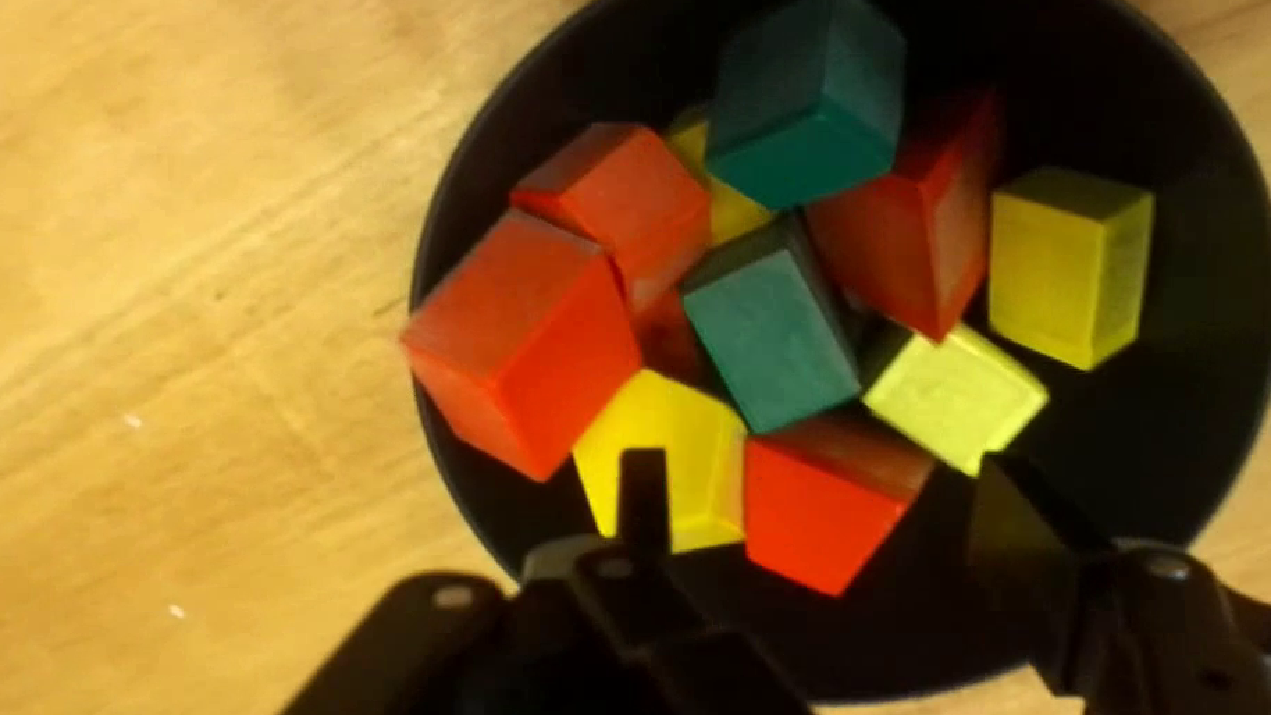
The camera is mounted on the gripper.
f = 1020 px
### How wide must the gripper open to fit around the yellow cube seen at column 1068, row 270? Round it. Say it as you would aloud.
three centimetres

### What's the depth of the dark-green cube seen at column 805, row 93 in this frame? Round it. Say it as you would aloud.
nineteen centimetres

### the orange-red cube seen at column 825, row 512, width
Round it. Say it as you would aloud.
four centimetres

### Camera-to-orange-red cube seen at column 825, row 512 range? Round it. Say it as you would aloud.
twenty-four centimetres

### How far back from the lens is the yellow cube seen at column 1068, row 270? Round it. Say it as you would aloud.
twenty-one centimetres

